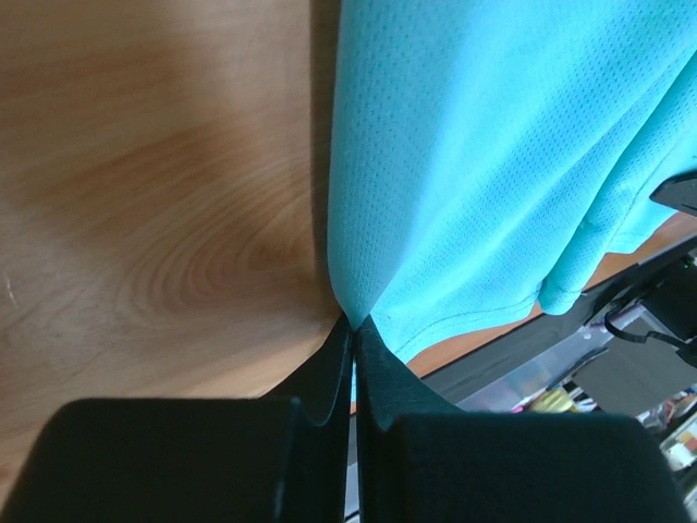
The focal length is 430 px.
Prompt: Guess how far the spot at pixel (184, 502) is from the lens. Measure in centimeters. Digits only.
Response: 2.8

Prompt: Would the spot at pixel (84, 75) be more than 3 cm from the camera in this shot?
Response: yes

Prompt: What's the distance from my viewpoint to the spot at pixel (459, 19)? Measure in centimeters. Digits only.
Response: 7.5

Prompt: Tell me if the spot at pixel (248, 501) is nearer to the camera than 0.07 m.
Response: yes

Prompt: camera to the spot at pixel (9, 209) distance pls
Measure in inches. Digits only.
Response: 2.4

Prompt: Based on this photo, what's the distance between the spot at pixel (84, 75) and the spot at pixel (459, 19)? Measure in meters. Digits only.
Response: 0.061

